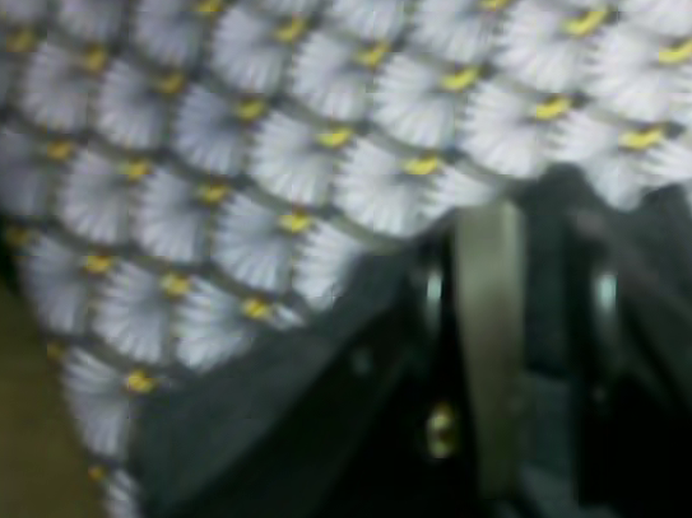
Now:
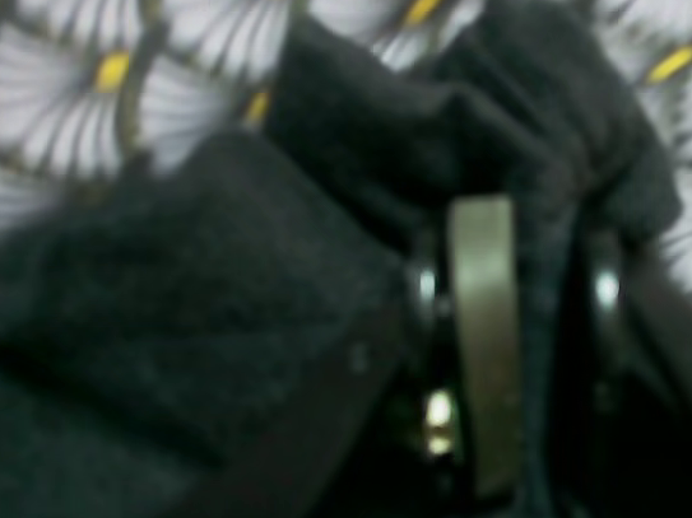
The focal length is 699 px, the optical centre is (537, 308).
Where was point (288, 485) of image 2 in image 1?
on the gripper
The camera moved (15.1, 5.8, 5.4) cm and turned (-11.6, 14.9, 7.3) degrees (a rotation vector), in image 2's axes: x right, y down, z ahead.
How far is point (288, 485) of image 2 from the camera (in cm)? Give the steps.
Match in image 1: it moves with the camera, so can't triangulate
Depth ≈ 6.6 cm
